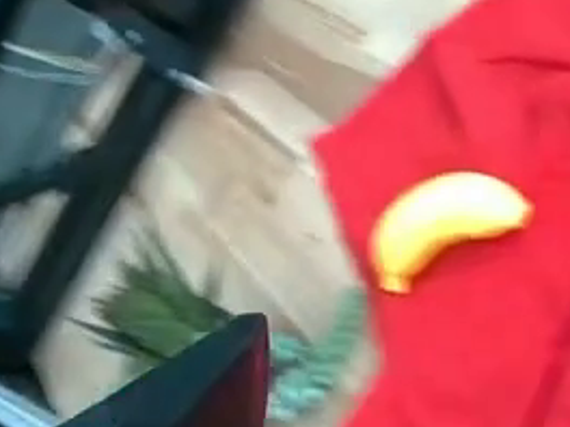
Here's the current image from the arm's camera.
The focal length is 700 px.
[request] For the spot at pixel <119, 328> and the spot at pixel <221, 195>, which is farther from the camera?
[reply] The spot at pixel <221, 195>
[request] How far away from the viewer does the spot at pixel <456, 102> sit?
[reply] 40.9 cm
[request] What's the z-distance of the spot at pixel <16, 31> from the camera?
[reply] 99.2 cm
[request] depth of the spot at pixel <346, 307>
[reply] 42.4 cm
